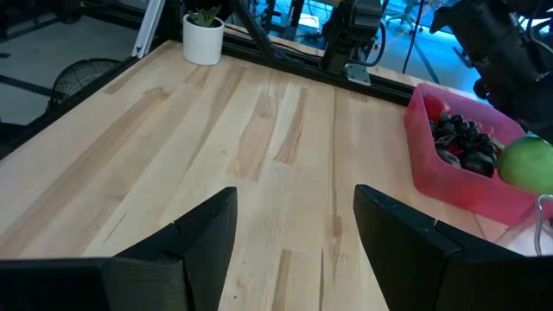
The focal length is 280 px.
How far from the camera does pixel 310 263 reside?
29.3 cm

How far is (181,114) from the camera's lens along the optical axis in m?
0.427

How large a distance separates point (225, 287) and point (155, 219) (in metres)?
0.101

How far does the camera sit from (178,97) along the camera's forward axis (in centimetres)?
45.7

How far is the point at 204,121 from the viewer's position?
0.427 m

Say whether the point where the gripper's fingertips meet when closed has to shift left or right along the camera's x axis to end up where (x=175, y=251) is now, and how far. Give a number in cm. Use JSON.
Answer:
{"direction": "left", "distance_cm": 3.2}

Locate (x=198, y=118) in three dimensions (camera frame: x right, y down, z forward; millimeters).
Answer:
(-117, -53, 429)

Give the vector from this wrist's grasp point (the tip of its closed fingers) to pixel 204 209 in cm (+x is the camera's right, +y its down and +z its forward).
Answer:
(-3.2, -0.2, -2.5)

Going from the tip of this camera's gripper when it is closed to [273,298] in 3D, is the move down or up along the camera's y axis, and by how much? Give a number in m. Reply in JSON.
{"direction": "down", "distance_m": 0.115}

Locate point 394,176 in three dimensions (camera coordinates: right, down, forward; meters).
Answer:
(0.182, 0.035, 0.428)

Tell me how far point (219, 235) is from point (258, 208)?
0.821ft

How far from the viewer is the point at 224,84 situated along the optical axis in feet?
1.701

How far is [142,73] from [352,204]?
40.6 centimetres

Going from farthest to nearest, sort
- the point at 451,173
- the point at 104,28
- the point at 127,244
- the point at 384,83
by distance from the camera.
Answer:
the point at 104,28 → the point at 384,83 → the point at 451,173 → the point at 127,244

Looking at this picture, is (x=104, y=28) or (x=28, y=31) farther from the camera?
(x=104, y=28)

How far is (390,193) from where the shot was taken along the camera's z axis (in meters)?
0.397

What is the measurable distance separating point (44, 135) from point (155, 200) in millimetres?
169

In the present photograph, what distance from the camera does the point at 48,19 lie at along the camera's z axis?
239.0 centimetres

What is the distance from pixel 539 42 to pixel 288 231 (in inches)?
13.64

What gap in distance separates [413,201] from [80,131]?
45.5cm

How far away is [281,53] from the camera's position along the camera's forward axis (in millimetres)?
610

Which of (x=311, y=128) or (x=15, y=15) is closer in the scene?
(x=311, y=128)

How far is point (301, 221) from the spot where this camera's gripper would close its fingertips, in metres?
0.229

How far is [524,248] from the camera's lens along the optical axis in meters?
0.368

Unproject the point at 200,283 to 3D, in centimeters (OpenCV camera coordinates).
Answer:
(-1.8, 3.2, 6.9)

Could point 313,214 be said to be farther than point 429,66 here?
No

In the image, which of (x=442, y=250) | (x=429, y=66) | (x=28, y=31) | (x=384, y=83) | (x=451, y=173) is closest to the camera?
(x=442, y=250)
